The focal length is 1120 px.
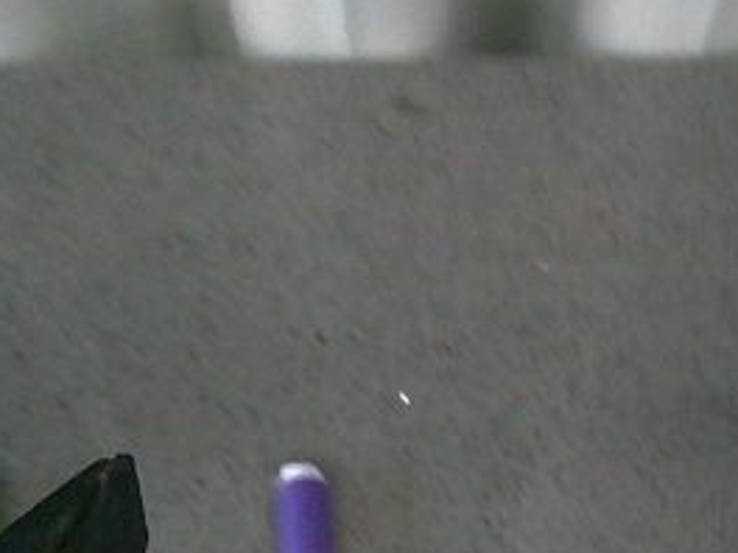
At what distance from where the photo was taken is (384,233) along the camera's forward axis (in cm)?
40.6

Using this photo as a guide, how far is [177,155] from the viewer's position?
0.429 meters

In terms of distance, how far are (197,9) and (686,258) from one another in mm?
240

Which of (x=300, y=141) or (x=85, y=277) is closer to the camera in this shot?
(x=85, y=277)

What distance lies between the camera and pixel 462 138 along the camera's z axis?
42.9 cm

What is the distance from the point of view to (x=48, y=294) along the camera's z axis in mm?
396

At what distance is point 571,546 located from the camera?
1.108 ft

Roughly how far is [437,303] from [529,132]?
0.086m

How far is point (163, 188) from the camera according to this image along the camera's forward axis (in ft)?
1.378

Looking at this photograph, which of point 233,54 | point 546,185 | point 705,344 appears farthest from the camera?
point 233,54

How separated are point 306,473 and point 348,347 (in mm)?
54

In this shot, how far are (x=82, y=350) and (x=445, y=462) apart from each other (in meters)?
0.127

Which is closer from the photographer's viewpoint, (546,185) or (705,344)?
(705,344)

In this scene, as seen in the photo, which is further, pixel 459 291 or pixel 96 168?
pixel 96 168

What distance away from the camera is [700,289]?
0.387 m

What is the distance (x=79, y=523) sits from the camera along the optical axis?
0.292 ft

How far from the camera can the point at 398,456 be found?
1.171ft

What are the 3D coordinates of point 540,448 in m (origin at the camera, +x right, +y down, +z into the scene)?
(0.056, 0.055, 0.356)

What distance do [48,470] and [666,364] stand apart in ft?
0.665

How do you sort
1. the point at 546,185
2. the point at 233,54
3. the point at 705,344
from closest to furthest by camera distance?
1. the point at 705,344
2. the point at 546,185
3. the point at 233,54

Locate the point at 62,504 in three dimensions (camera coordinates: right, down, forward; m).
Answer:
(-0.024, 0.018, 0.092)

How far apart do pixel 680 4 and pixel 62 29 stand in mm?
252

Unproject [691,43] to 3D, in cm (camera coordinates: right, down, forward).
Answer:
(13.2, -9.6, 44.5)
